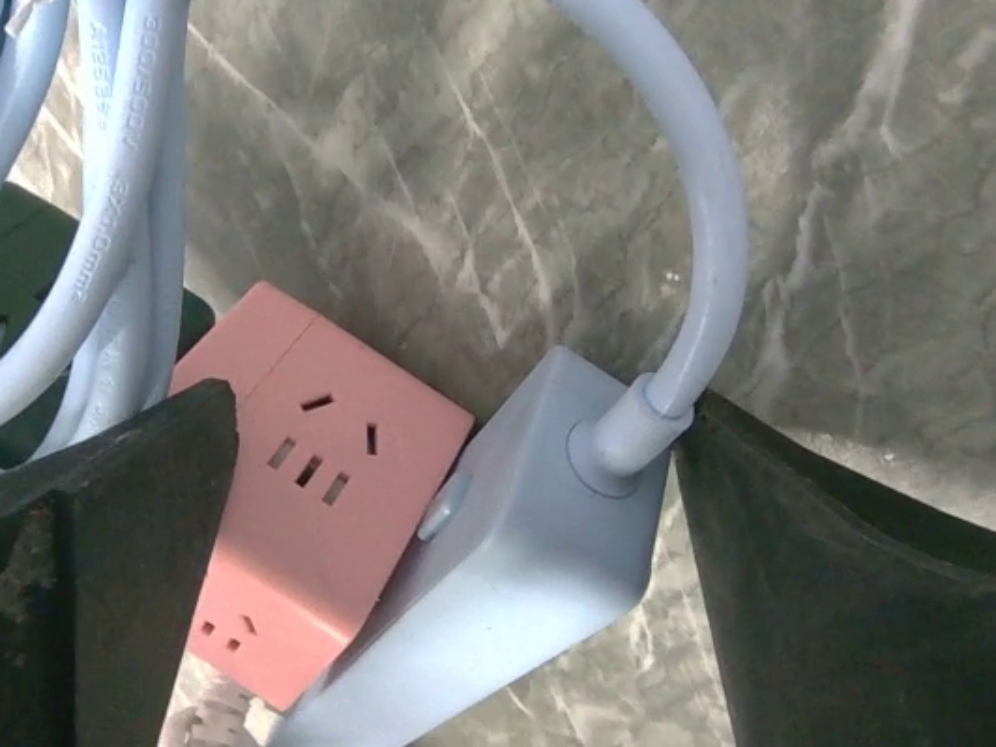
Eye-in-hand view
Operator check: the plug at 351,433 left or right of TCP?
left

